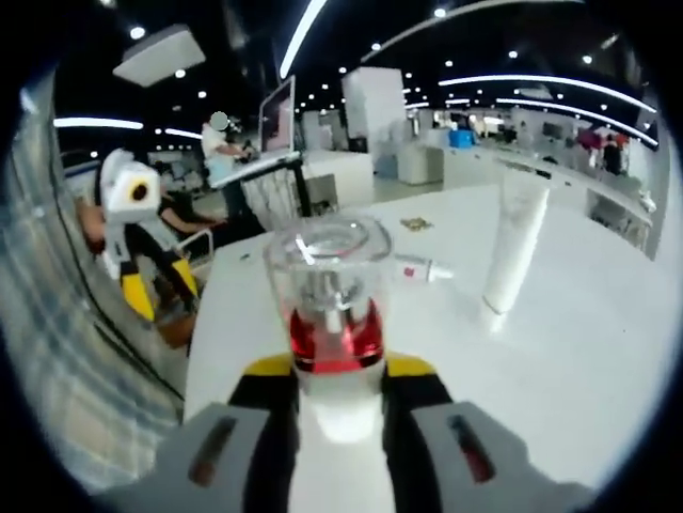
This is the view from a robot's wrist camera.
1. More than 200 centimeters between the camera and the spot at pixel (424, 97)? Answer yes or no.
yes
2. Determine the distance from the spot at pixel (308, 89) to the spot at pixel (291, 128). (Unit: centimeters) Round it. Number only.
534
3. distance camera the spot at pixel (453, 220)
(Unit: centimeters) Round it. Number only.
50
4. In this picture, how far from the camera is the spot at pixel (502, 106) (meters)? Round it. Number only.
3.22
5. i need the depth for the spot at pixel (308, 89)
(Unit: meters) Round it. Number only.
4.33
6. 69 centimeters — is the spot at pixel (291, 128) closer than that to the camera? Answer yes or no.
yes
